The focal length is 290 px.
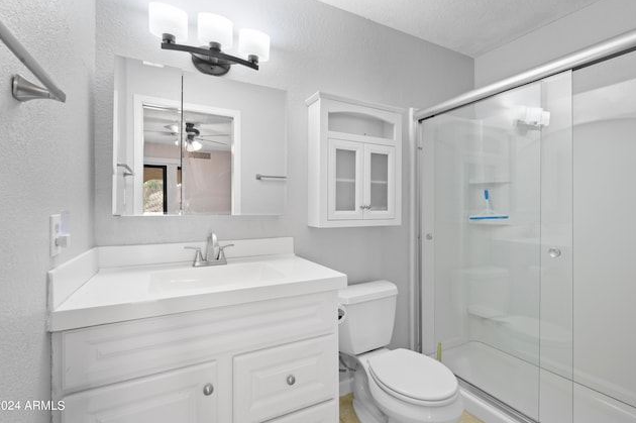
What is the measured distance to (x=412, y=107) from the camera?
2.12m

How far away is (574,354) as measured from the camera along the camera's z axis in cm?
174

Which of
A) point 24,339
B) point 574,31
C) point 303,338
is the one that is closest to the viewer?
point 24,339

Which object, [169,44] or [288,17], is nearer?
[169,44]

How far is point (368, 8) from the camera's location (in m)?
1.81

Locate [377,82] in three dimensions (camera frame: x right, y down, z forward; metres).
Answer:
(0.40, -0.88, 1.96)

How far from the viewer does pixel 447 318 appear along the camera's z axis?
6.35 ft

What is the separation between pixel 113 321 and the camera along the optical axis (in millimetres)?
802

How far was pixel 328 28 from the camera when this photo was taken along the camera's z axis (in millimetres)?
1758

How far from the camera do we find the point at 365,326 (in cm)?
158

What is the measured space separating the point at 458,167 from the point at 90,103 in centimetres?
197

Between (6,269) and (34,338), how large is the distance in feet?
0.70

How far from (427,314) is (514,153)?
116 cm

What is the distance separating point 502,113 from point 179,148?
172cm

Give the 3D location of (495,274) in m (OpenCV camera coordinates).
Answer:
(1.05, 0.37, 1.73)

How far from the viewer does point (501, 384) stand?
64.0 inches

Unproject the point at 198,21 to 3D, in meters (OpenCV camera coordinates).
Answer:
(-0.55, -0.87, 1.33)

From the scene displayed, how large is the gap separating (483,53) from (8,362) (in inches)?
122

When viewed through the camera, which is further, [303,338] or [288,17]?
[288,17]

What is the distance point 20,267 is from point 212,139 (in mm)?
922

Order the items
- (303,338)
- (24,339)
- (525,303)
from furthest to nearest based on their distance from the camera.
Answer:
(525,303), (303,338), (24,339)

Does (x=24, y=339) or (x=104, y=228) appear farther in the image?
(x=104, y=228)

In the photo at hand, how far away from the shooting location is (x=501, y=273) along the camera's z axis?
1.71 metres
